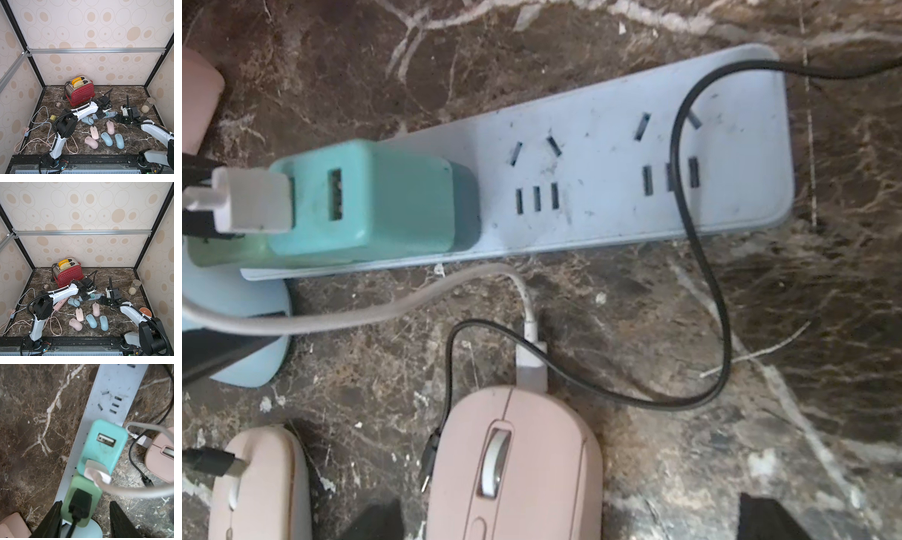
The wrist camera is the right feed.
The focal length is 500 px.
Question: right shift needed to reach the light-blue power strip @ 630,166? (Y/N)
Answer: Y

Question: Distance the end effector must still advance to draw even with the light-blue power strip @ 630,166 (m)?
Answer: 0.074 metres

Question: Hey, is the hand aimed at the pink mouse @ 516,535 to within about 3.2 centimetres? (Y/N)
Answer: N

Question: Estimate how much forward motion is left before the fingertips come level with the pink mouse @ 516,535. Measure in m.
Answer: 0.034 metres

